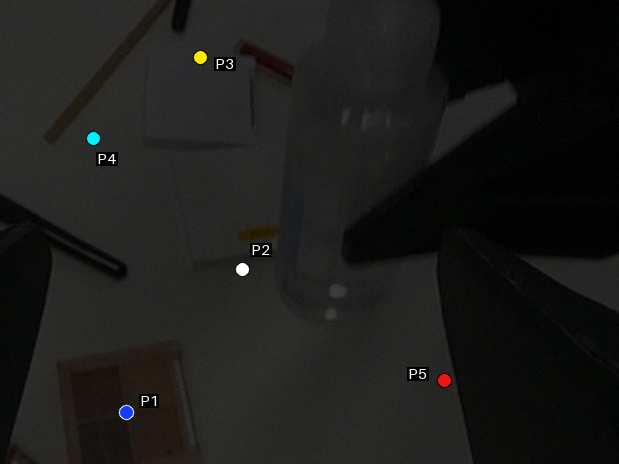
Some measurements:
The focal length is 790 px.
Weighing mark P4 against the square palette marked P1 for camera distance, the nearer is the square palette marked P1.
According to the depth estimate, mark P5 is 48.1 centimetres from the camera.
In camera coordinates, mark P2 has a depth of 48.3 centimetres.
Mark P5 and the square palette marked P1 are 18.6 centimetres apart.
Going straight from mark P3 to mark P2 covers 15.7 centimetres.
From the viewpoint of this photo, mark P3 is 53.7 centimetres away.
